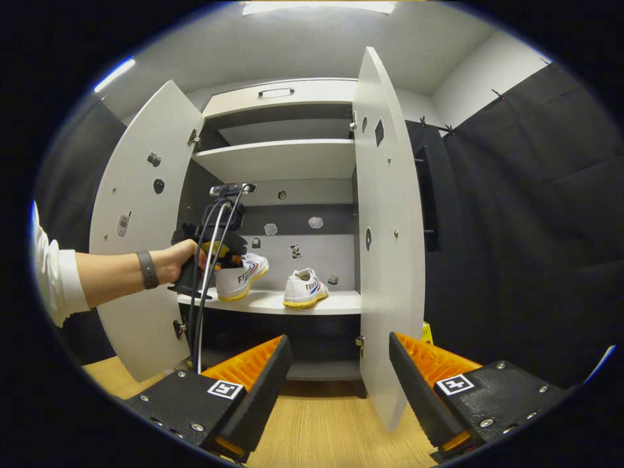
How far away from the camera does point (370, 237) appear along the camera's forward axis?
340 mm

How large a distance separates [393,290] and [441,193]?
0.926 m

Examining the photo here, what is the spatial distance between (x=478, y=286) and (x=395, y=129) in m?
0.928

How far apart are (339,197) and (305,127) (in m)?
0.306

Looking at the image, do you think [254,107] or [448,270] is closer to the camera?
[254,107]

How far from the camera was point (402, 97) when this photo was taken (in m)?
1.471

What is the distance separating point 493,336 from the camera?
1.747 ft

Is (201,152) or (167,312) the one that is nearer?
(167,312)

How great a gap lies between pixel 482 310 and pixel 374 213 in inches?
33.55

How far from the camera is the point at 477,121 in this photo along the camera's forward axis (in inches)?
26.71

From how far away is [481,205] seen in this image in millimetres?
729

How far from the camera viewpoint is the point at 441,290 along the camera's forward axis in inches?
31.39

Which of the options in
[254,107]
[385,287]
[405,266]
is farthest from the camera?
[254,107]

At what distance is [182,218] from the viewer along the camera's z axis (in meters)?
0.512

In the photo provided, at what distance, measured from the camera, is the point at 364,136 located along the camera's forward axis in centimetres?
36.0

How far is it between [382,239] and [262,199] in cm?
56.2

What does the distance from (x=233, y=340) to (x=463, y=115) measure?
218.0 centimetres

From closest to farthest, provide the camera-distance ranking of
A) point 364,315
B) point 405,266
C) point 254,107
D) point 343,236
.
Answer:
1. point 405,266
2. point 364,315
3. point 254,107
4. point 343,236

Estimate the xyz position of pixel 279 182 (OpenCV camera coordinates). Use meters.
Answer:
(-0.124, -0.215, 0.737)

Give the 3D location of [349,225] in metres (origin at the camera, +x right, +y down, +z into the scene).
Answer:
(0.126, -0.031, 0.691)

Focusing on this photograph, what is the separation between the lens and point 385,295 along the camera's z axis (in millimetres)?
249

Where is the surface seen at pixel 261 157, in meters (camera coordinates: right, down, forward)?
(-0.152, -0.251, 0.558)
